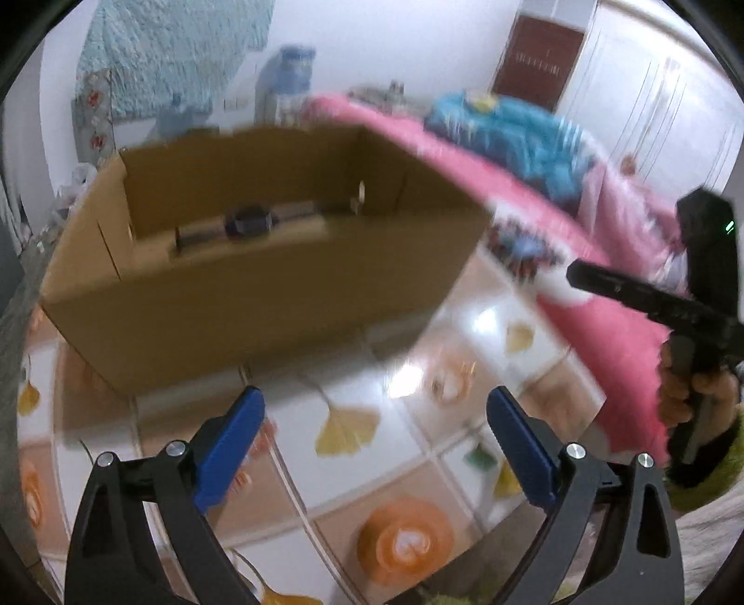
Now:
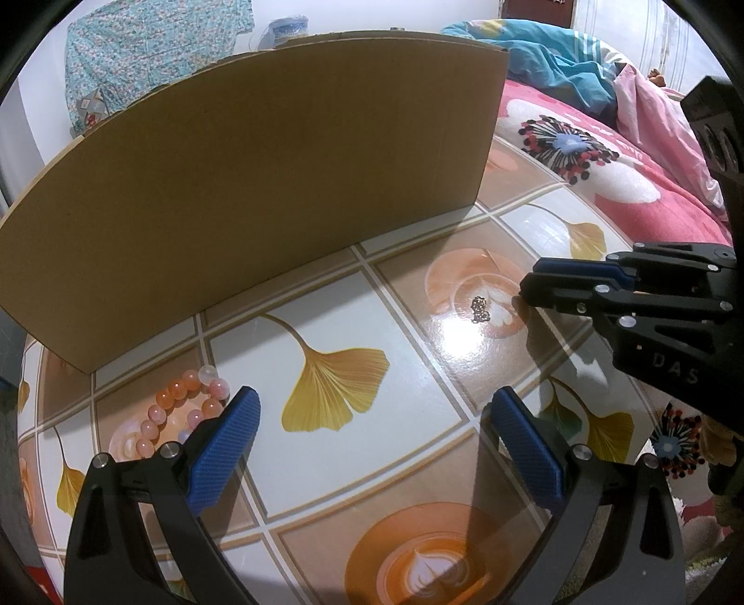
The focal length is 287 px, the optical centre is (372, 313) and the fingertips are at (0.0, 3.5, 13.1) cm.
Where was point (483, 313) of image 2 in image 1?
[439, 386]
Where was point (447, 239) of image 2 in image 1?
[421, 333]
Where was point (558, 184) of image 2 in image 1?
[507, 288]
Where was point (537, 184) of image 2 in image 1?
[491, 286]
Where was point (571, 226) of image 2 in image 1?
[509, 326]
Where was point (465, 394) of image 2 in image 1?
[426, 438]
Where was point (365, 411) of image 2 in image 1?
[368, 445]
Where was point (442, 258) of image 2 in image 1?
[417, 347]
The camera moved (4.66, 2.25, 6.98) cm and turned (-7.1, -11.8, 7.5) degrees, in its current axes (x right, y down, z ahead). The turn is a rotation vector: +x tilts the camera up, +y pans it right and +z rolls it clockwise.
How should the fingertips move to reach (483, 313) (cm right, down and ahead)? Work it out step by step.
Same point in image 1: (439, 386)
Lens distortion: small
Corrected for the turn = (439, 386) rotated by (7.1, 11.8, -7.5) degrees = (510, 339)
Parallax in x = 510 - 483 = 27 px
Pixels from centre = 510 - 372 = 138 px
Depth = (focal length * move right - pixels from centre * move ahead) / parallax = (287 * 4.66 - 138 * 6.98) / 27 = (1337.42 - 963.24) / 27 = 374.18 / 27 = 13.9 cm
Right of the camera: about 5.7 cm
Down from the camera: about 0.0 cm
Offset = (right, down, depth) - fingertips = (5.7, 0.0, 13.9) - (0.0, 3.5, 13.1) = (5.7, -3.5, 0.8) cm
Would closing now pinch that exact spot? no
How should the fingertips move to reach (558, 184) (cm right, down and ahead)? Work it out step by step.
Same point in image 1: (507, 288)
Lens distortion: too large to triangulate
Depth: about 19.0 cm
Right of the camera: about 15.9 cm
Down from the camera: about -11.1 cm
Offset = (right, down, depth) - fingertips = (15.9, -11.1, 19.0) - (0.0, 3.5, 13.1) = (15.9, -14.6, 5.9) cm
Would closing now pinch that exact spot? no
